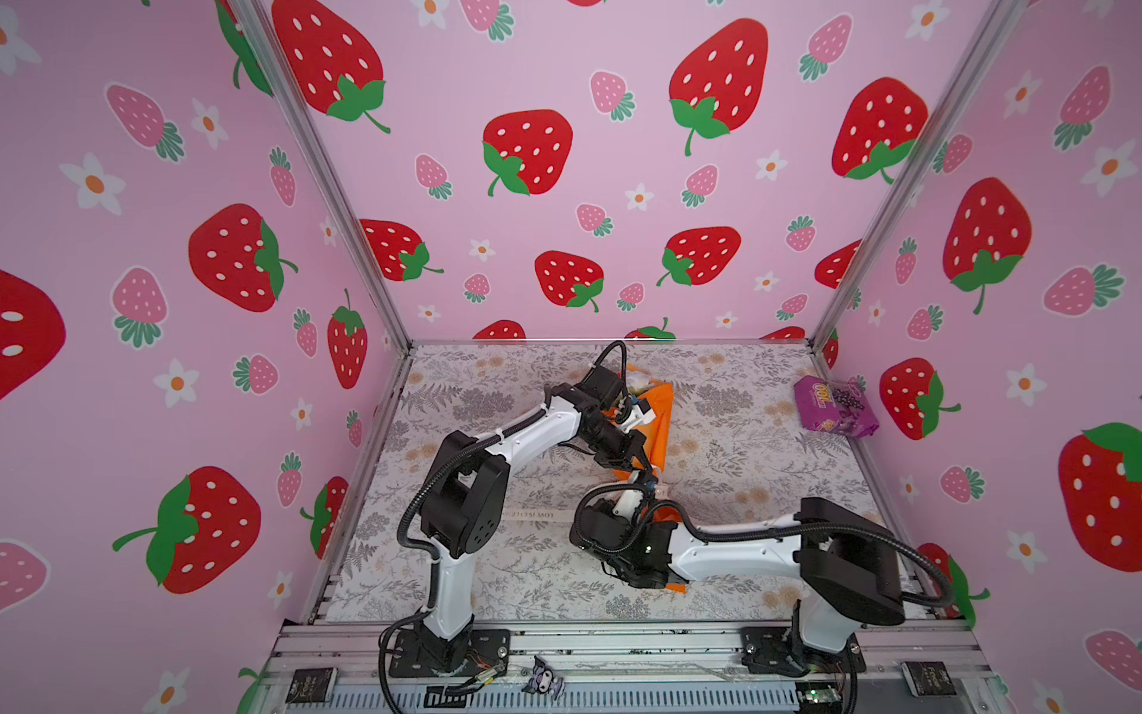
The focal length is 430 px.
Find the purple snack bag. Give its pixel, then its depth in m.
(834, 407), 1.021 m
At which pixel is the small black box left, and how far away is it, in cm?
(307, 685), 70.6 cm
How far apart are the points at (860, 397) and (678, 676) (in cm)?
75.8
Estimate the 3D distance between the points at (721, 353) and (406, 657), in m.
1.005
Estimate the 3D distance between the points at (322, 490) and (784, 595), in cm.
94.5
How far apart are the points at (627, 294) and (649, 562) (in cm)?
74.6
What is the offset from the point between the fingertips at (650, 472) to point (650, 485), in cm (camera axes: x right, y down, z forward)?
-1.5, 0.2, -10.4
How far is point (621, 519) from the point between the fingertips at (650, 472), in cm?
14.4
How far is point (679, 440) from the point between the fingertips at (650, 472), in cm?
21.5
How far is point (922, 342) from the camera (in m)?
0.884
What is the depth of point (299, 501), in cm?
81.3
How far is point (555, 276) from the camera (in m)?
1.110
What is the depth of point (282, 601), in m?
0.776
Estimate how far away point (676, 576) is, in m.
0.593
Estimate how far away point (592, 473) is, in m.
0.981
